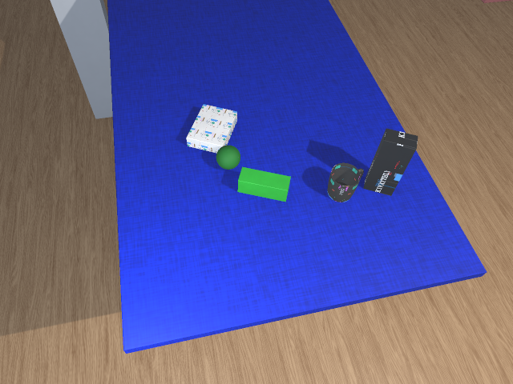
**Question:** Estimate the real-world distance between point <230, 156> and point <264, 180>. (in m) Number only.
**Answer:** 0.114

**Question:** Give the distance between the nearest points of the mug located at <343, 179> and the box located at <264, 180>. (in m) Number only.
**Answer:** 0.100

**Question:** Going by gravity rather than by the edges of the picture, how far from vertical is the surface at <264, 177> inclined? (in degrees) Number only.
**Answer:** 90

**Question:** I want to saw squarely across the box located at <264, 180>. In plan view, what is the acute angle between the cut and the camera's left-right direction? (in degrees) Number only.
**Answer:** 81

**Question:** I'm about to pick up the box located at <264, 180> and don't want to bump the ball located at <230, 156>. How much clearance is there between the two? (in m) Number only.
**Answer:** 0.027

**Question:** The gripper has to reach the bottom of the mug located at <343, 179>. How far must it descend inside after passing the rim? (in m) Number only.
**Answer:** 0.075

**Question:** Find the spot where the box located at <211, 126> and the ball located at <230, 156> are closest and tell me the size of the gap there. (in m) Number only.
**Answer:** 0.008

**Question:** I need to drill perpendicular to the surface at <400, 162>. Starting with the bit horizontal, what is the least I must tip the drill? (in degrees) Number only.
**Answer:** 0

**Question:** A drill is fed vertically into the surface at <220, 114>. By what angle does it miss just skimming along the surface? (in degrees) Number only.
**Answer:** 90

